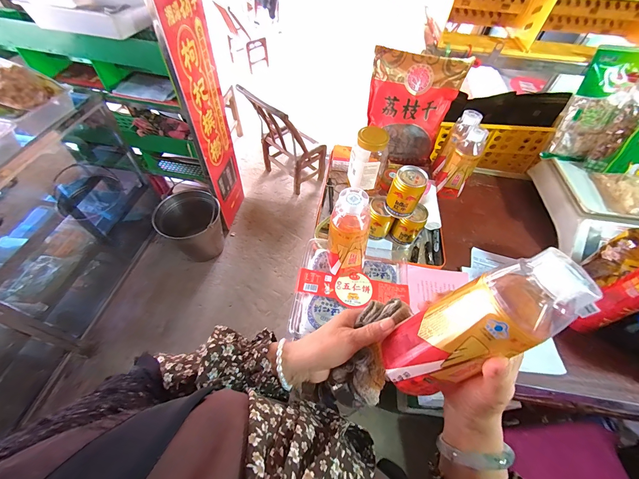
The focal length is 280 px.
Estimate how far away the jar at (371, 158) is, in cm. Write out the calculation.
Endpoints: (377, 126), (360, 188)
True size ≈ 15.3 cm
Size in pixels = √((377 − 360)² + (188 − 126)²) = 64 px
Distance from the camera = focal length × true size ÷ size in pixels = 280 × 15.3 ÷ 64 = 66.9 cm
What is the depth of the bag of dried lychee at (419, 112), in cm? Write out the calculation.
Endpoints: (424, 54), (404, 164)
True size ≈ 27.4 cm
Size in pixels = √((424 − 404)² + (164 − 54)²) = 112 px
Distance from the camera = focal length × true size ÷ size in pixels = 280 × 27.4 ÷ 112 = 68.5 cm
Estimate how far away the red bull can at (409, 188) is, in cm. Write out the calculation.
Endpoints: (418, 167), (393, 216)
True size ≈ 10.9 cm
Size in pixels = √((418 − 393)² + (216 − 167)²) = 55 px
Distance from the camera = focal length × true size ÷ size in pixels = 280 × 10.9 ÷ 55 = 55.5 cm
